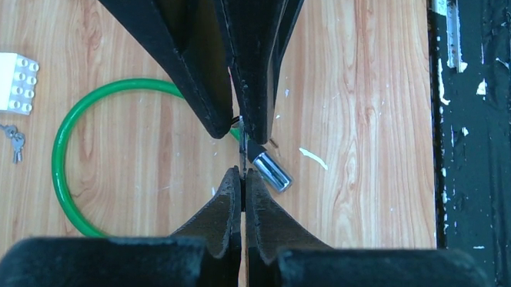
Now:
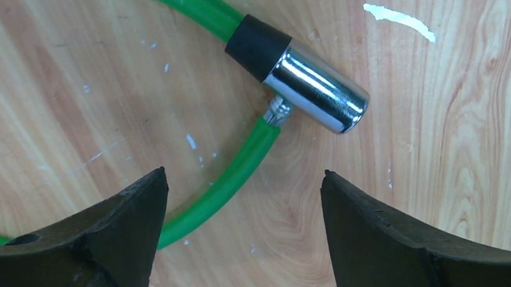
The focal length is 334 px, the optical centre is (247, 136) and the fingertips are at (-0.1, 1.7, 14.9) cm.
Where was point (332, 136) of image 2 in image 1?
[276, 191]
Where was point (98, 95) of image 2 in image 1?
[182, 158]
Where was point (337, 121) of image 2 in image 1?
[279, 183]
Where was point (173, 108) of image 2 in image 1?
[211, 172]
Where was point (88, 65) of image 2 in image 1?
[184, 144]
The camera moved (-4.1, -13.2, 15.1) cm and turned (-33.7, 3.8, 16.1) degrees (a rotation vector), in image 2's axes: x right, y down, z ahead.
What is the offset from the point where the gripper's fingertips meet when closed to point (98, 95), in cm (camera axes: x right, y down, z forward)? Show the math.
In image 1: (182, 158)
Lens distortion: small
With the camera's turn undone = (182, 158) rotated by (33.7, -3.8, -16.1) degrees = (127, -29)
Disparity in y = -29 - 95 = -124 px
Pixels from centre = -29 - 136 = -165 px
Depth = (focal length × move down - pixels from centre × move ahead) / disparity = (334 × (-13.2) - (-165) × 15.1) / (-124) = (-4408.8 - (-2491.5)) / (-124) = -1917.3 / (-124) = 15.5 cm
Right of the camera = (x - centre x) × depth / focal length = (98 - 247) × 15.5 / 334 = -6.9 cm
Down from the camera = (y - centre y) × depth / focal length = (95 - 136) × 15.5 / 334 = -1.9 cm
From the fingertips = (right, down, depth) - fingertips = (-6.9, -1.9, 15.5) - (-0.1, 1.7, 14.9) = (-6.8, -3.6, 0.6) cm
Between the fingers? no
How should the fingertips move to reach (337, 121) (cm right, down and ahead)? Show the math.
In image 1: (279, 183)
Lens distortion: small
With the camera's turn undone = (279, 183) rotated by (33.7, -3.8, -16.1) degrees = (241, -31)
Disparity in y = -31 - 121 = -152 px
Pixels from centre = -31 - 136 = -167 px
Depth = (focal length × move down - pixels from centre × move ahead) / disparity = (334 × (-13.2) - (-167) × 15.1) / (-152) = (-4408.8 - (-2521.7)) / (-152) = -1887.1 / (-152) = 12.4 cm
Right of the camera = (x - centre x) × depth / focal length = (337 - 247) × 12.4 / 334 = 3.3 cm
Down from the camera = (y - centre y) × depth / focal length = (121 - 136) × 12.4 / 334 = -0.6 cm
From the fingertips = (right, down, depth) - fingertips = (3.3, -0.6, 12.4) - (-0.1, 1.7, 14.9) = (3.4, -2.3, -2.5) cm
Between the fingers? no
